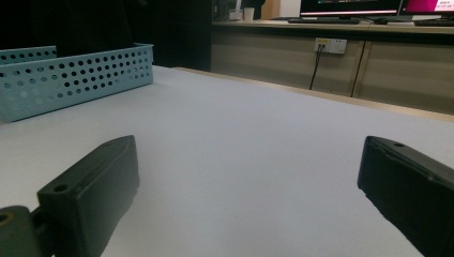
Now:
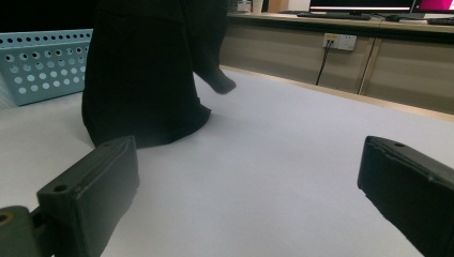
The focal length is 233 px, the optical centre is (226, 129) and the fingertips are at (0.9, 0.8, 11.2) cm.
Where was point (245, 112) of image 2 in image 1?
[239, 118]
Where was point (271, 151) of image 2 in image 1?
[265, 155]
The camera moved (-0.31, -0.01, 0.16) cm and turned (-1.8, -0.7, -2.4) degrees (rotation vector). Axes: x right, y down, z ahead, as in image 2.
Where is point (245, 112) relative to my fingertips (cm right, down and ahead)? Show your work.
In image 1: (239, 118)
Lens distortion: small
With the camera's turn undone = (239, 118) rotated by (1.8, 0.7, 2.4) degrees = (242, 111)
Disparity in x = 242 − 245 = -3 px, too small to triangulate
Depth by eye ≈ 35.4 cm
Right of the camera ≈ 3.0 cm
Down from the camera ≈ -2.4 cm
Offset = (right, down, depth) − fingertips = (3.0, -2.4, 35.4) − (0.9, 0.8, 11.2) = (2.1, -3.2, 24.2) cm
Between the fingers? no
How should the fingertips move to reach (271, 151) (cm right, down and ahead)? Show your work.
In image 1: (265, 155)
Lens distortion: small
With the camera's turn undone = (265, 155) rotated by (1.8, 0.7, 2.4) degrees = (267, 149)
Disparity in x = 267 − 271 = -4 px, too small to triangulate
Depth by eye ≈ 26.5 cm
Right of the camera = (x − centre x) × depth ÷ focal length = (271 − 226) × 26.5 ÷ 233 = 5.1 cm
Down from the camera = (y − centre y) × depth ÷ focal length = (151 − 129) × 26.5 ÷ 233 = 2.5 cm
Offset = (right, down, depth) − fingertips = (5.1, 2.5, 26.5) − (0.9, 0.8, 11.2) = (4.2, 1.7, 15.3) cm
Between the fingers? no
